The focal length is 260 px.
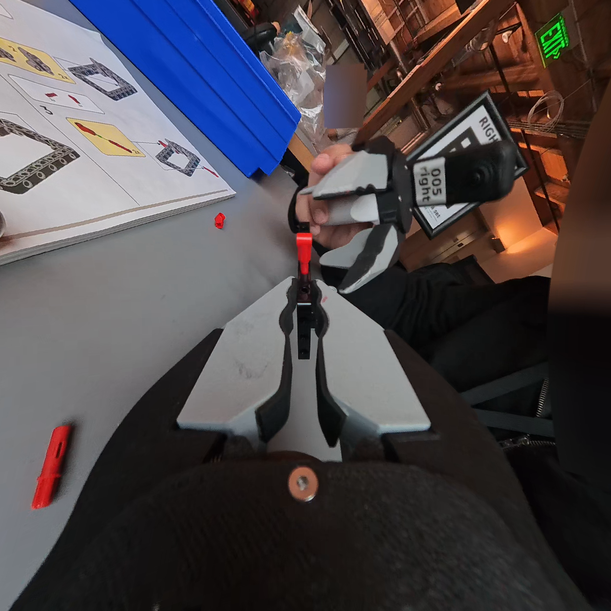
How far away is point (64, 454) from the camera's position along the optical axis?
0.304 ft

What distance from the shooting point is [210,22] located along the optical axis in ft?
0.902

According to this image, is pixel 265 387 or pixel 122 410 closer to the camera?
pixel 265 387

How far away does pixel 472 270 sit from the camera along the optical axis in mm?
1298

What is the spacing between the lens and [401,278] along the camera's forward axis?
0.423m

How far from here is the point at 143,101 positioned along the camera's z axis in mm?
265

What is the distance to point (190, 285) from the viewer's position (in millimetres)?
182

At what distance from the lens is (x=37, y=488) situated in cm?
8.2

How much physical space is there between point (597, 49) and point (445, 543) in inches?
186.45

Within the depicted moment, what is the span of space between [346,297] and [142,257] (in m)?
0.295

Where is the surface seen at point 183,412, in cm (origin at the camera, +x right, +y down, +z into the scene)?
(-3.2, 2.8, 6.7)

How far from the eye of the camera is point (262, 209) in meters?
0.358

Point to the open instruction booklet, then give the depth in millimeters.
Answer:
(82,165), 161 millimeters

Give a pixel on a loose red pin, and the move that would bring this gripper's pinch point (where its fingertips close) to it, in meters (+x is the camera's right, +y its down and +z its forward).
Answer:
(51, 466), offset (-0.085, 0.069, -0.066)

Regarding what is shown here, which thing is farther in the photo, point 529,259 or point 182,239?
point 529,259

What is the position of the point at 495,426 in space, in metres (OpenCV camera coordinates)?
(0.204, 0.130, 0.276)

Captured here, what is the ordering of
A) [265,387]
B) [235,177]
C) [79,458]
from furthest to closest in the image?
[235,177] > [79,458] > [265,387]

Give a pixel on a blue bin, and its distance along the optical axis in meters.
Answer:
(198, 66), 0.301 meters

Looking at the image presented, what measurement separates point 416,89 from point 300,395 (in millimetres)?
4077

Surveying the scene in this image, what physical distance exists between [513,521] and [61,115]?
0.952 feet
